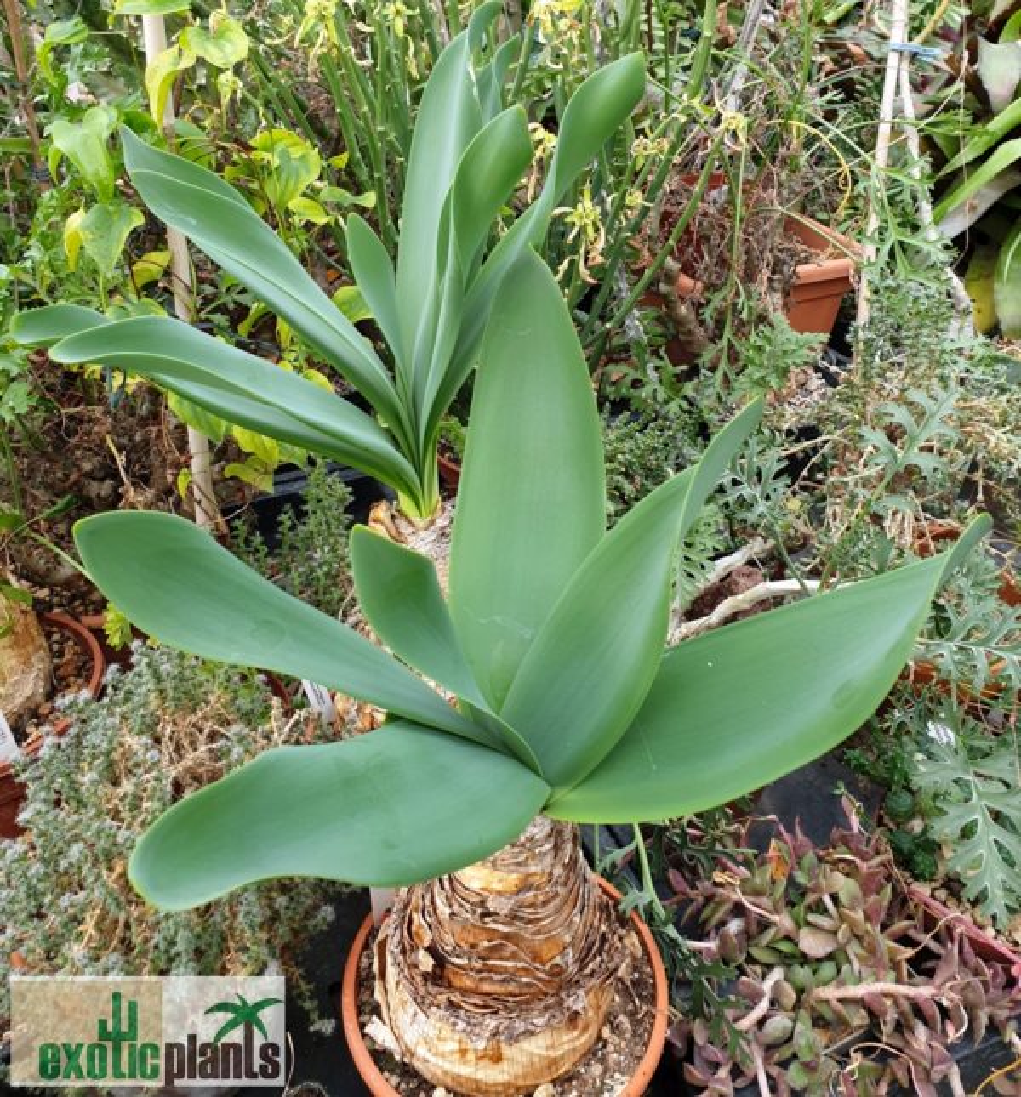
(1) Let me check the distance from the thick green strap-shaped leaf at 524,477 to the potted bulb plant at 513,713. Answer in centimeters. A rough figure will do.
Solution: 12 cm
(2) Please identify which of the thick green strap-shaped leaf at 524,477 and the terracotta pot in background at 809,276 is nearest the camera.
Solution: The thick green strap-shaped leaf
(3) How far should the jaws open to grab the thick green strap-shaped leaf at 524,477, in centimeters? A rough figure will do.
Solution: 7 cm
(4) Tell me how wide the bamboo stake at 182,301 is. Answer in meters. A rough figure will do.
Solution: 0.01 m
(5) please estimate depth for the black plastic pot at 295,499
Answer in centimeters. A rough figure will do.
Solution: 128 cm
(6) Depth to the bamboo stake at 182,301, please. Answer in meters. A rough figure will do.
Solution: 0.98 m
